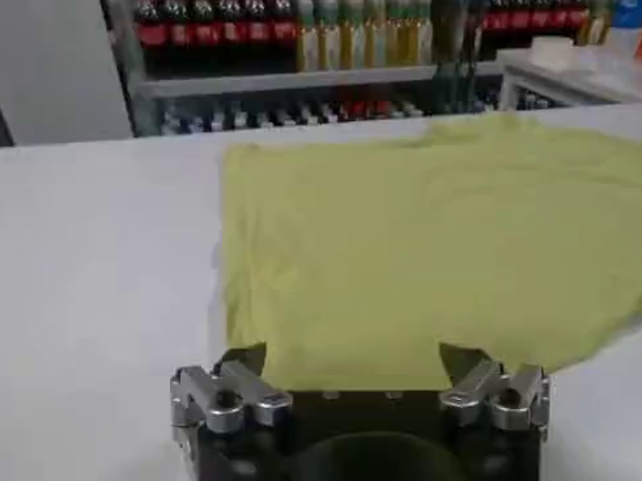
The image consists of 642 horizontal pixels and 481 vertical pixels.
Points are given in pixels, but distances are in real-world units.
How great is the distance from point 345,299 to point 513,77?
1.167 meters

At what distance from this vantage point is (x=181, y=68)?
1253mm

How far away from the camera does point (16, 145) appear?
1762 millimetres

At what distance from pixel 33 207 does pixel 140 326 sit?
25.4 cm

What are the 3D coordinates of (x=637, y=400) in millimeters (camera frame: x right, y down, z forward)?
(177, 90, 236)

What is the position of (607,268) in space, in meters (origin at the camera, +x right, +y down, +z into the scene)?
(0.228, 0.022, 0.336)

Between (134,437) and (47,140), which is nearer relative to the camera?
(134,437)

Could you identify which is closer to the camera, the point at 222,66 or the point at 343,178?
the point at 343,178

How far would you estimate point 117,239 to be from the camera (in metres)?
0.394

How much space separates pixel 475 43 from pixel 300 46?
0.515 m

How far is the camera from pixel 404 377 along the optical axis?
251 millimetres

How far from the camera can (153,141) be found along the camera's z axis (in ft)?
2.008

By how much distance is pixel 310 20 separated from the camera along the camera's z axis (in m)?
1.251

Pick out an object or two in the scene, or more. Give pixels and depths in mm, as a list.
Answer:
- T-shirt [458, 247]: 367 mm

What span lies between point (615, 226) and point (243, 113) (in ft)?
3.873

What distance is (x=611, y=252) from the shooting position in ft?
1.162

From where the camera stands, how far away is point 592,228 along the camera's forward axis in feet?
1.278

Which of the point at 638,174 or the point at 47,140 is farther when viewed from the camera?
the point at 47,140
